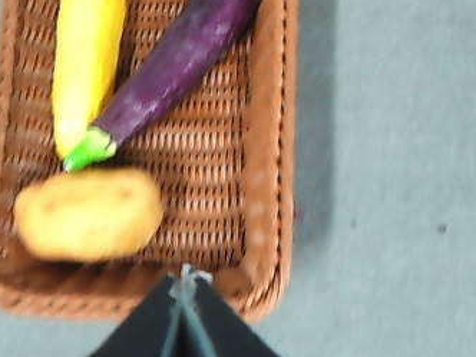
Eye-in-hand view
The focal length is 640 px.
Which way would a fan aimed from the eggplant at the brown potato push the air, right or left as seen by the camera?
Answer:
Left
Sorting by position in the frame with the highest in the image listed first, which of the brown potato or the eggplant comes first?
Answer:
The eggplant
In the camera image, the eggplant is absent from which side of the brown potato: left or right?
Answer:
Left
